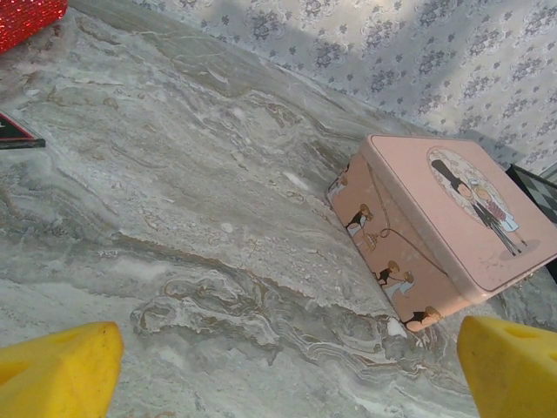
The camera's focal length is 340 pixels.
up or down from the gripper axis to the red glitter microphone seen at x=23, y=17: up
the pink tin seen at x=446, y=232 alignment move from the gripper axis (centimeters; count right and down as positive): (+14, +7)
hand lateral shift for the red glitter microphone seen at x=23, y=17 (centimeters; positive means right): -23
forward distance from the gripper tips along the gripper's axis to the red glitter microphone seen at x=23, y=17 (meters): 0.27
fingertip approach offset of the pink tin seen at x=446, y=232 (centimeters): 19
